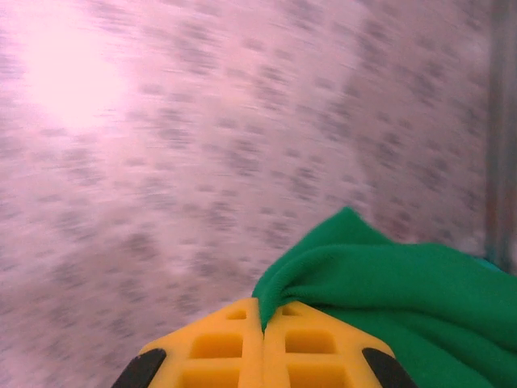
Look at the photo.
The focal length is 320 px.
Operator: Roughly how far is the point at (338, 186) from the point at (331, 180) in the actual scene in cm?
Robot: roughly 1.5 cm
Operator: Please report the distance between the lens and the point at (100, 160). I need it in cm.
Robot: roughly 36.4 cm
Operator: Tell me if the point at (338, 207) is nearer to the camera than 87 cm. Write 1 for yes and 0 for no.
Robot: 1
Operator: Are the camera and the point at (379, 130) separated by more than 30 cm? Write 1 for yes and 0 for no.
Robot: 1
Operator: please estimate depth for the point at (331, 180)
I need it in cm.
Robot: roughly 41.5 cm
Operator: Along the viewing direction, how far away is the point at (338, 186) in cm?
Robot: roughly 42.2 cm
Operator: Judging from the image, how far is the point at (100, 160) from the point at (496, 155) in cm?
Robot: roughly 49.9 cm
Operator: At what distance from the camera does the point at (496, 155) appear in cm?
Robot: roughly 41.1 cm
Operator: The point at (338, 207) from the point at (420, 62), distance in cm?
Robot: roughly 20.1 cm
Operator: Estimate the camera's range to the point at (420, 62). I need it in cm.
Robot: roughly 35.3 cm
